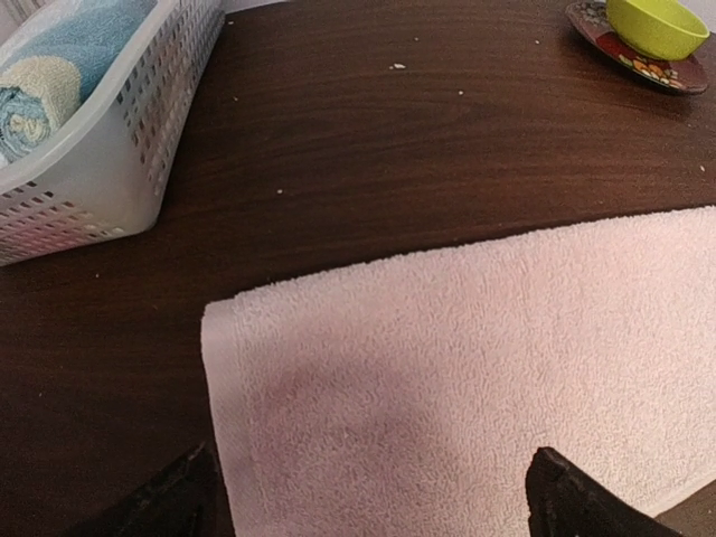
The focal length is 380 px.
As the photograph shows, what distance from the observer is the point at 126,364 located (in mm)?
172

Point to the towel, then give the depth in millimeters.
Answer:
[481,368], 154 millimeters

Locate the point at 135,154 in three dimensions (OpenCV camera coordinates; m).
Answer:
(-0.116, -0.063, 0.158)

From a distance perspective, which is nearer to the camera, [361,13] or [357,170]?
[357,170]

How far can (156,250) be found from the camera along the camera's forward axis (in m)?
0.201

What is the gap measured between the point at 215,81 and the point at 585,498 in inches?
13.65

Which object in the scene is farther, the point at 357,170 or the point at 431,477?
the point at 357,170

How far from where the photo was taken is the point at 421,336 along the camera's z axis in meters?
0.162

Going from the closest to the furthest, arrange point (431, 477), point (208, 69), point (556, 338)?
point (431, 477) → point (556, 338) → point (208, 69)

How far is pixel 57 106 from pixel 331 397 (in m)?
0.174

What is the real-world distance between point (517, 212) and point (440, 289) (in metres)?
0.069

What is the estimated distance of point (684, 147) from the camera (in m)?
0.212

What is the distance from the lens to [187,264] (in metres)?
0.195

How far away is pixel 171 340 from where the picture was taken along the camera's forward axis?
17.7 cm

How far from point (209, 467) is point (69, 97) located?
159 millimetres

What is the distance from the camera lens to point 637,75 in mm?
250

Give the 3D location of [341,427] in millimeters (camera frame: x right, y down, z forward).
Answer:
(-11, 62, 150)

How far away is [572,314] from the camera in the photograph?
0.530 ft
